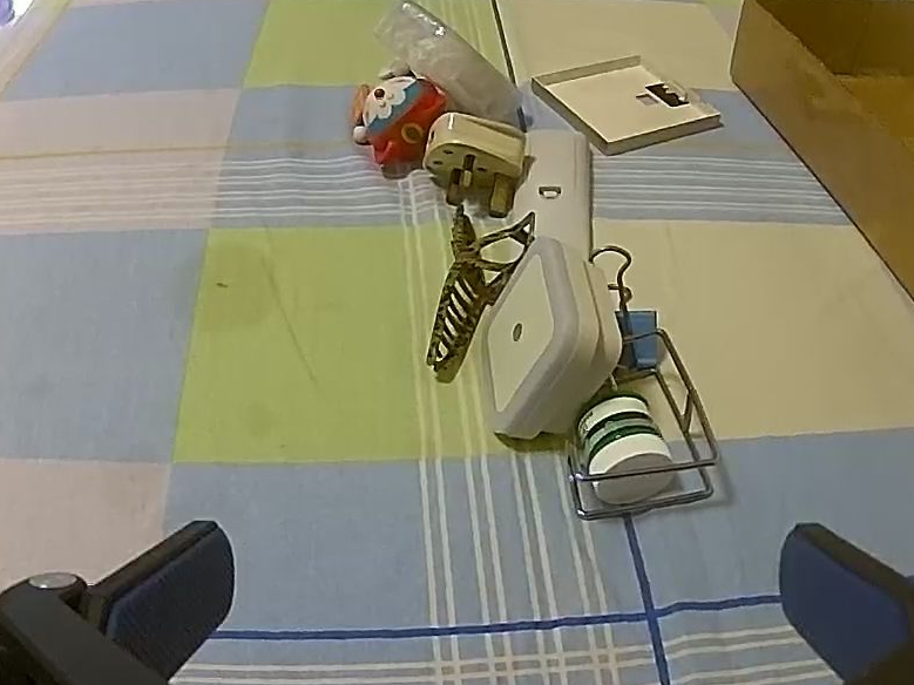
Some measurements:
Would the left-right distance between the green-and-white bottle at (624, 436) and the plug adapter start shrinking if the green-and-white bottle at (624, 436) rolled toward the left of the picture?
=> yes
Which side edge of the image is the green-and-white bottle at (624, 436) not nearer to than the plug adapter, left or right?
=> left
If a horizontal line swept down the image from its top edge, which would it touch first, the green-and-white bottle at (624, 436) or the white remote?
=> the white remote
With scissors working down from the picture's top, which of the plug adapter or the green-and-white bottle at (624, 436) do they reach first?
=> the plug adapter
